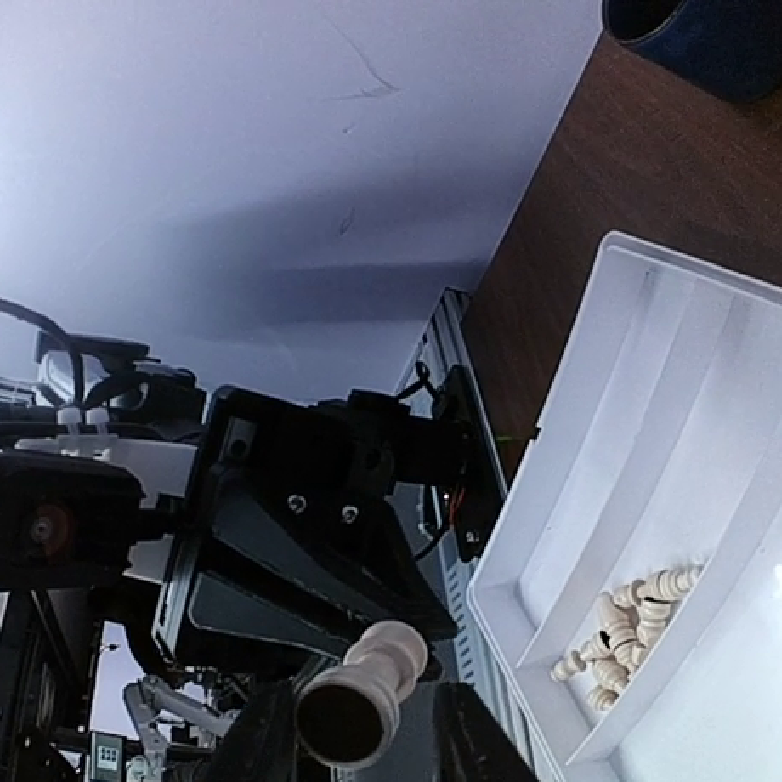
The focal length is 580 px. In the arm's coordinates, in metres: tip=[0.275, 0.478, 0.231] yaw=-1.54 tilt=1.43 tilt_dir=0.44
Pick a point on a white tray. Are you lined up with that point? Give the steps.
White tray: at (716, 424)
Where the gripper would land, going straight down: (366, 712)
Error right in the image ≈ -0.035 m, ignoring height (the point only appears right of the landing spot because of the viewpoint)
Error up in the image ≈ 0.141 m
Image right, in the arm's axes = (cos(yaw), sin(yaw)) = (cos(-1.54), sin(-1.54)) = (0.031, -1.000)
Image up, in the arm's axes = (-sin(yaw), cos(yaw)) = (1.000, 0.031)
Move = error right · image right + error up · image up = -0.035 · (0.031, -1.000) + 0.141 · (1.000, 0.031) = (0.140, 0.039) m
Target = tip + move = (0.275, 0.478) + (0.140, 0.039) = (0.415, 0.517) m
Length of the move = √(0.140² + 0.039²) = 0.145 m
Lined up (within 0.02 m)? 0.145 ≥ 0.02, so no
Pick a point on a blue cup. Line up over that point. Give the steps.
Blue cup: at (735, 50)
Where the gripper would land, going straight down: (366, 712)
Error right in the image ≈ 0.122 m
Error up in the image ≈ 0.247 m
Image right, in the arm's axes = (cos(yaw), sin(yaw)) = (cos(-1.54), sin(-1.54)) = (0.031, -1.000)
Image up, in the arm's axes = (-sin(yaw), cos(yaw)) = (1.000, 0.031)
Move = error right · image right + error up · image up = 0.122 · (0.031, -1.000) + 0.247 · (1.000, 0.031) = (0.251, -0.114) m
Target = tip + move = (0.275, 0.478) + (0.251, -0.114) = (0.526, 0.364) m
Length of the move = √(0.251² + (-0.114)²) = 0.276 m
Lined up before moving (within 0.02 m)? 0.276 ≥ 0.02, so no
